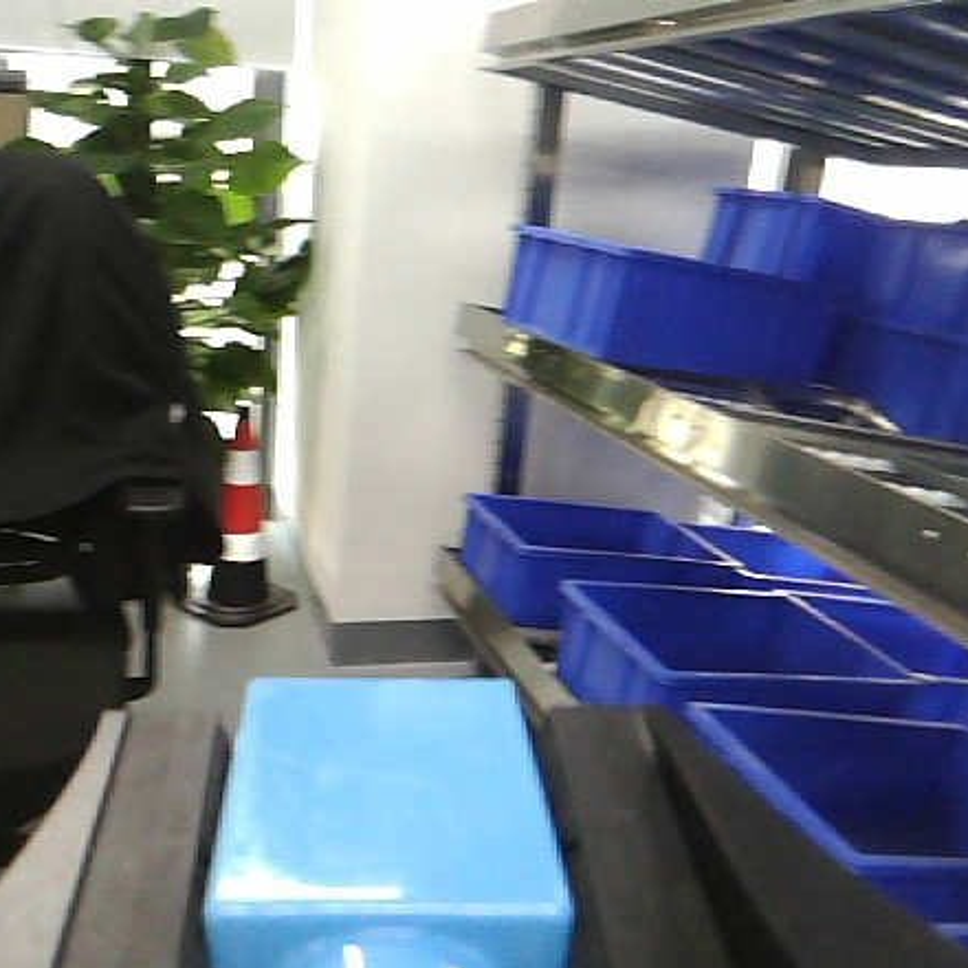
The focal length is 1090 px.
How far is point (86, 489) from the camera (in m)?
1.62
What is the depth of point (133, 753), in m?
0.10
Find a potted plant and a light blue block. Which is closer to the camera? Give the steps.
Potted plant: pixel (194, 170), depth ~ 257.9 cm
Light blue block: pixel (390, 892), depth ~ 8.2 cm
Depths: 8.2 < 257.9
Closer: light blue block
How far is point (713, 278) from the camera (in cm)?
159.3
